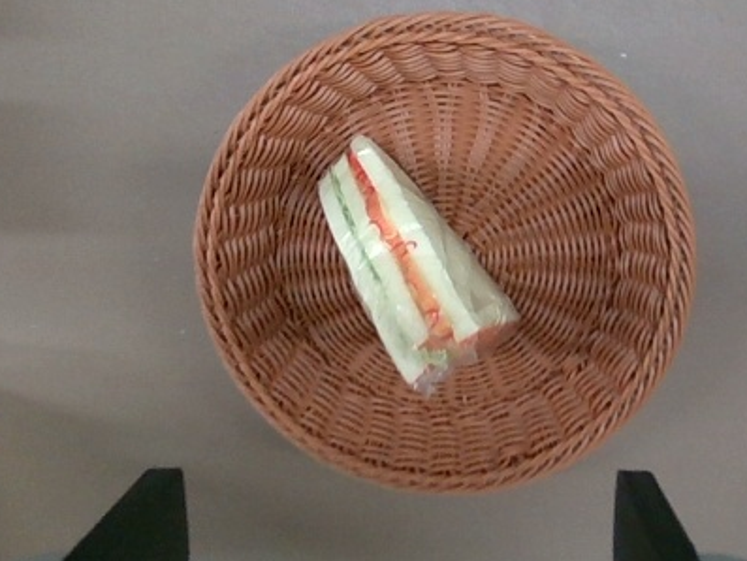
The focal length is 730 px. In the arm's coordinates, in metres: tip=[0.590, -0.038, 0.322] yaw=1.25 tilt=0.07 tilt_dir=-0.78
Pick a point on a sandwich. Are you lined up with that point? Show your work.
Sandwich: pixel (437, 307)
Spot straight below the gripper: (447, 248)
Error right in the image ≈ -0.004 m
Error up in the image ≈ -0.025 m
Image right, in the arm's axes = (cos(yaw), sin(yaw)) = (cos(1.25), sin(1.25)) = (0.315, 0.949)
Image up, in the arm's axes = (-sin(yaw), cos(yaw)) = (-0.949, 0.315)
Move = error right × image right + error up × image up = -0.004 × (0.315, 0.949) + (-0.025) × (-0.949, 0.315) = (0.022, -0.012) m
New position = tip + move = (0.590, -0.038) + (0.022, -0.012) = (0.612, -0.050) m
Distance to move = √(0.022² + (-0.012)²) = 0.025 m
Lined up (within 0.02 m)? 0.025 ≥ 0.02, so no
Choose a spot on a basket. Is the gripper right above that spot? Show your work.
Basket: pixel (537, 153)
Spot straight below the gripper: (447, 248)
Error right in the image ≈ 0.053 m
Error up in the image ≈ 0.042 m
Image right, in the arm's axes = (cos(yaw), sin(yaw)) = (cos(1.25), sin(1.25)) = (0.315, 0.949)
Image up, in the arm's axes = (-sin(yaw), cos(yaw)) = (-0.949, 0.315)
Move = error right × image right + error up × image up = 0.053 × (0.315, 0.949) + 0.042 × (-0.949, 0.315) = (-0.023, 0.064) m
New position = tip + move = (0.590, -0.038) + (-0.023, 0.064) = (0.567, 0.026) m
Distance to move = √((-0.023)² + 0.064²) = 0.068 m
Lined up (within 0.02 m)? 0.068 ≥ 0.02, so no
